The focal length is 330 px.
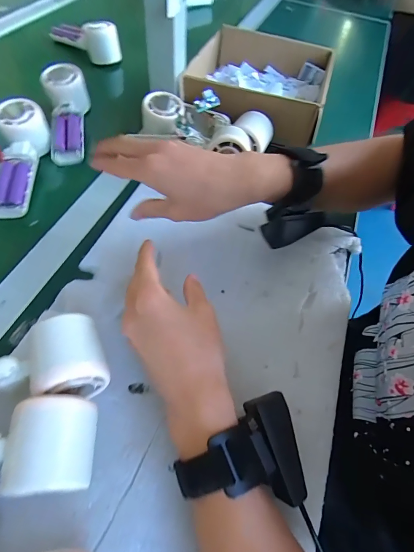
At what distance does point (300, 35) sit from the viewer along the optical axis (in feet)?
3.611

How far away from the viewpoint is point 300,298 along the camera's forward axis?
0.347 metres

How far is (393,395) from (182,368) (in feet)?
0.610

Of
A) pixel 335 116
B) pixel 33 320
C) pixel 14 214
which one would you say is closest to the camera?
pixel 33 320

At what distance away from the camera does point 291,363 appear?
30.7cm

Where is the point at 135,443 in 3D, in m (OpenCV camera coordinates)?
(-0.057, 0.132, 0.260)

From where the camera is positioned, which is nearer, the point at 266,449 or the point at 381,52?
the point at 266,449

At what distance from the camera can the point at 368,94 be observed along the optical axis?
1122 mm

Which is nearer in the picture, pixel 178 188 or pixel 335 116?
pixel 178 188

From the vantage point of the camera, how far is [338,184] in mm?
345

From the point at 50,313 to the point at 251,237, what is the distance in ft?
0.749

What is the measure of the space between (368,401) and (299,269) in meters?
0.155

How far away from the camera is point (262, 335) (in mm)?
322

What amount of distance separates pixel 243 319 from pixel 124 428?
14.6 cm

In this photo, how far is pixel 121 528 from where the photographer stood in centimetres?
22.6

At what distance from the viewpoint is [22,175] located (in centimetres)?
41.2

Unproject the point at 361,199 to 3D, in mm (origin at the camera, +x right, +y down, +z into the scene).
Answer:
(170, -84, 364)

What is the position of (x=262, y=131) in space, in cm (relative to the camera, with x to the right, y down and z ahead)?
(7.8, -20.6, 47.0)

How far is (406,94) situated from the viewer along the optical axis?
3.857 feet

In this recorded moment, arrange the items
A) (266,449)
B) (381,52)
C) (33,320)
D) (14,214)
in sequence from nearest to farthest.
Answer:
(266,449) → (33,320) → (14,214) → (381,52)

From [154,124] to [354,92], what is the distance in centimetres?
94.4

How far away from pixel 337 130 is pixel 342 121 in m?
0.041
